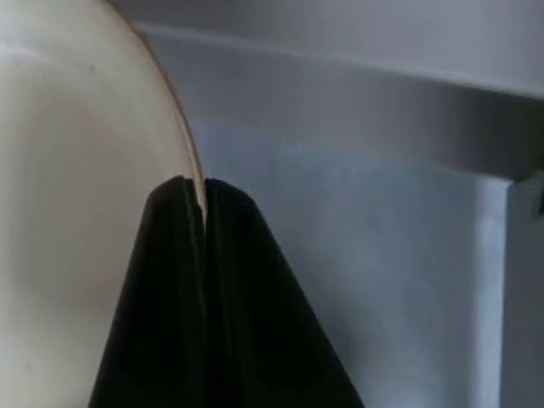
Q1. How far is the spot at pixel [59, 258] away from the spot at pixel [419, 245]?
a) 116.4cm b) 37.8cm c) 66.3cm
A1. c

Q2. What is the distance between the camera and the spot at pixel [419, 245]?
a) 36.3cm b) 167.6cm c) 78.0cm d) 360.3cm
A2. c

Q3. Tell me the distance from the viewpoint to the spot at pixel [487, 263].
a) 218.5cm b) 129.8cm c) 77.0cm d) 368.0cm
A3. c

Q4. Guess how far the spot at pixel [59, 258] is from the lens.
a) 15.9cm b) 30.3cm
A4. a

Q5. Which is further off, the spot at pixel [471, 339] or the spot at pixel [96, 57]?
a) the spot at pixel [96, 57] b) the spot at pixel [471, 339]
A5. b

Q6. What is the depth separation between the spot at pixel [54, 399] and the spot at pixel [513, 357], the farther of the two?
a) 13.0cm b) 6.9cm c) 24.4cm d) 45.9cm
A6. d

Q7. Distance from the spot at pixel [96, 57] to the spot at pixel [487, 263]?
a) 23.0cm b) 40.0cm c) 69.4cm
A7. c

